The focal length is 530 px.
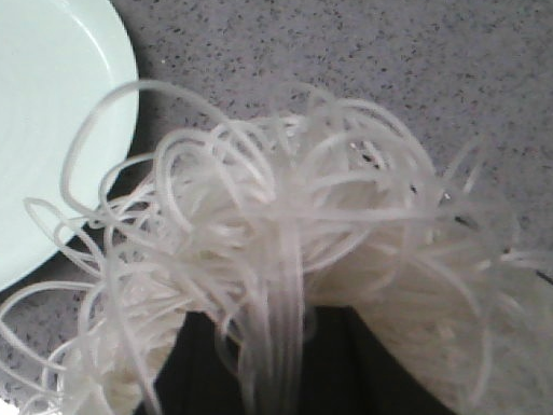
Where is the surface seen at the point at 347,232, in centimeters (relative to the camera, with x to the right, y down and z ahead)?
(1.6, 0.6, 12.3)

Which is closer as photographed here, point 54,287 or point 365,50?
point 54,287

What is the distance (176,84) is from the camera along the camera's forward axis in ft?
0.799

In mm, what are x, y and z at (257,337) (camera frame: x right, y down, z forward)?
(-4, 24, 98)

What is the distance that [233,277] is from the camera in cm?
11.0

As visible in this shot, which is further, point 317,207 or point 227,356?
point 317,207

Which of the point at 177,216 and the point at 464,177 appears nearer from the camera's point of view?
the point at 177,216

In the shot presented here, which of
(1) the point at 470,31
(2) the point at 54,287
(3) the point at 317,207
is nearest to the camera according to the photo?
(3) the point at 317,207

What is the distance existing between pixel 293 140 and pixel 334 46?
0.417 ft

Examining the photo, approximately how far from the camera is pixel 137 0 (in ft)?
0.840

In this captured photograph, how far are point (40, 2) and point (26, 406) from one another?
17.3cm

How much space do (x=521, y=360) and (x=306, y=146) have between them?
11.1cm

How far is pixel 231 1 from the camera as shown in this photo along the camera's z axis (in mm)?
264

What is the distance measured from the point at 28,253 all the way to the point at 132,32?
0.117 metres

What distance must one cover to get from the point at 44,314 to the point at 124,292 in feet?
0.266

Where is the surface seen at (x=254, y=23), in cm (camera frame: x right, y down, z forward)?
(-1.1, -9.1, 26.2)

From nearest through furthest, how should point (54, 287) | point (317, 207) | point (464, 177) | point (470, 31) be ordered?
point (317, 207)
point (54, 287)
point (464, 177)
point (470, 31)

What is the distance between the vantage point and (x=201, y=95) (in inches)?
9.58

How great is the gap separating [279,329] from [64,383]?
0.088m

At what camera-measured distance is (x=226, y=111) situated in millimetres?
242

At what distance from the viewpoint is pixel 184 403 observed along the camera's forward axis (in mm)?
81

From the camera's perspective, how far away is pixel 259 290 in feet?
0.343

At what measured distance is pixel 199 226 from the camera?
0.125m
